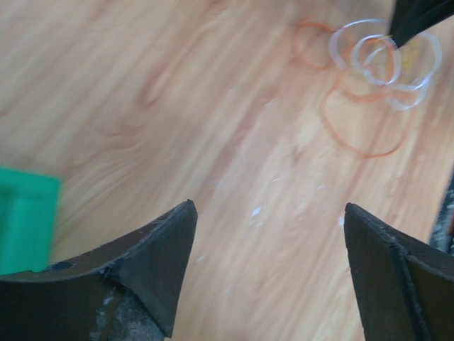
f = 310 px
> How far ahead of the fingertips is the green plastic tray at <12, 195>, measured along the gripper's pointing direction? (Unit: inches)
1.6 inches.
> Operator question: is the green plastic tray at <12, 195> to the gripper's left in this view?
Yes.
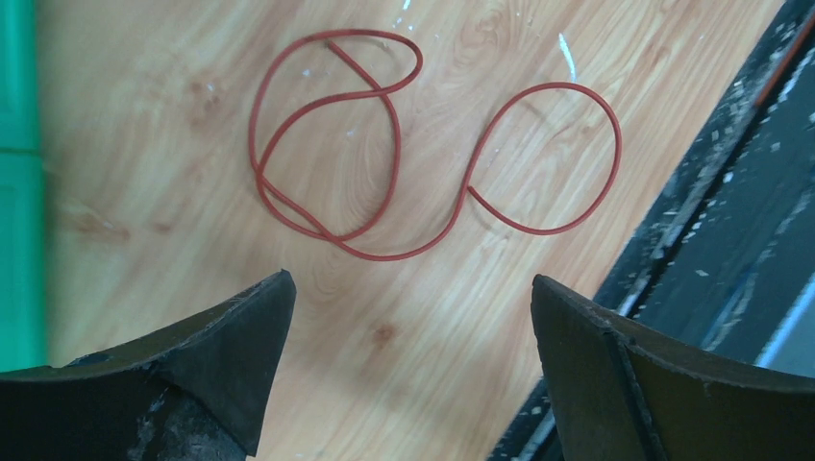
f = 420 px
> How far ahead of the fingertips is the green plastic tray at <21, 162>, measured along the gripper's pointing direction? (Unit: inches)
2.3 inches.
> Operator question: is the green plastic tray at <21, 162> to the gripper's left in this view?
Yes.
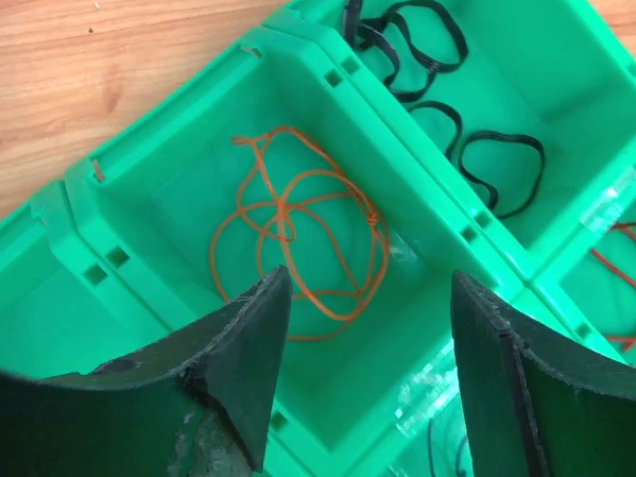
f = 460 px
> How far ahead of the fingertips is the green plastic tray at <26, 306>, measured along the gripper's pointing direction? (Unit: inches)
1.3 inches.
> Operator question: is the green plastic tray at <26, 306> to the gripper's left in this view?
Yes.
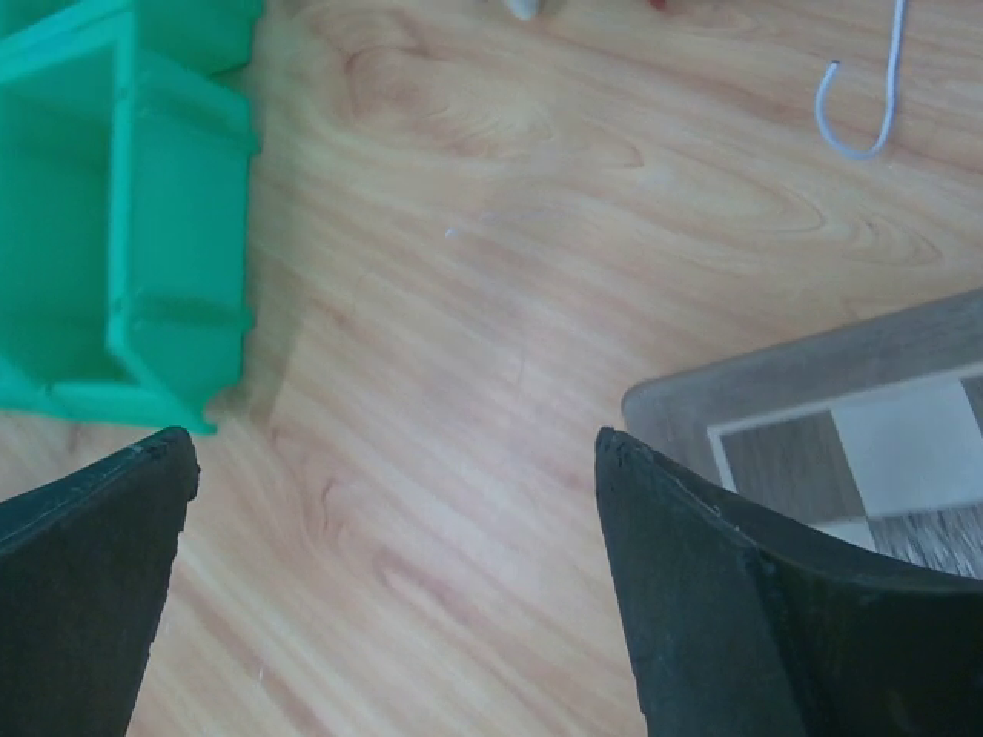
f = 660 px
> How far ahead of the fingertips is the green plastic tray at <29, 131>, measured along the gripper's pointing direction? (Unit: inches)
9.0 inches.
> Operator question: is the green plastic tray at <29, 131> to the gripper's left in this view?
Yes.
